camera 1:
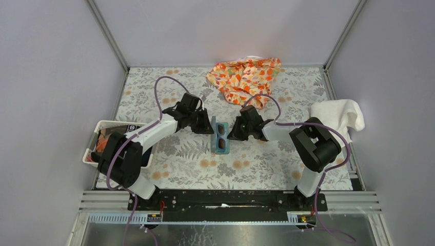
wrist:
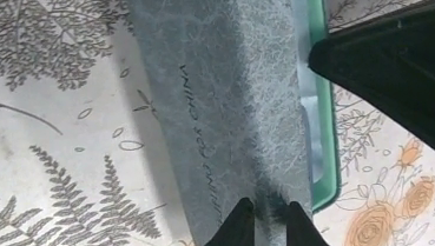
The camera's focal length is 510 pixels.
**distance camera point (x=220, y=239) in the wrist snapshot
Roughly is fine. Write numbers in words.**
Eleven centimetres

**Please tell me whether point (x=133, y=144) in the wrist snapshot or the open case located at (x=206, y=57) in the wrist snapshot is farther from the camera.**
Point (x=133, y=144) in the wrist snapshot

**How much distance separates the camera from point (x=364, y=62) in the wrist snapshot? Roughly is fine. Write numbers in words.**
Twenty-one centimetres

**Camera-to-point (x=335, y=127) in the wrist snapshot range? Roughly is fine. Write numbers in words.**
Twenty-four centimetres

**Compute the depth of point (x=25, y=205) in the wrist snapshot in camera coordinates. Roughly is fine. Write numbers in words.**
Twenty centimetres

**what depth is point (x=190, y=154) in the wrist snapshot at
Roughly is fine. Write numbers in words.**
Seventeen centimetres

